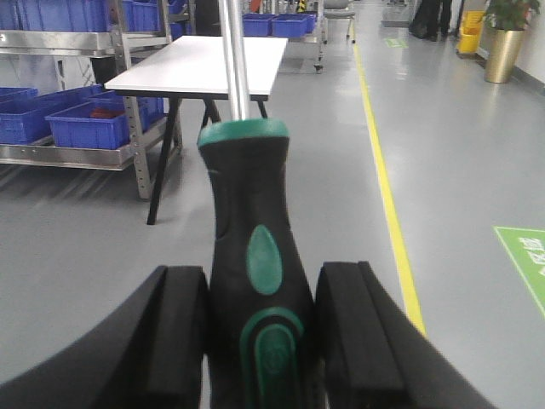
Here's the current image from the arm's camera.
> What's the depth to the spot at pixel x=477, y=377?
about 1.31 m
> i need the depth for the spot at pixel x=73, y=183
about 2.39 m
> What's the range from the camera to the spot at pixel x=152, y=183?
about 2.31 m
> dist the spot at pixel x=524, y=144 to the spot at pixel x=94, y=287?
about 2.81 m
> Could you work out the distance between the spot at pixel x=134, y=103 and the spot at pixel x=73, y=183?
about 0.73 m
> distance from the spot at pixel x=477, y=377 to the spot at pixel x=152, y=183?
about 1.73 m
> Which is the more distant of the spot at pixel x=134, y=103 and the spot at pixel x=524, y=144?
the spot at pixel x=524, y=144
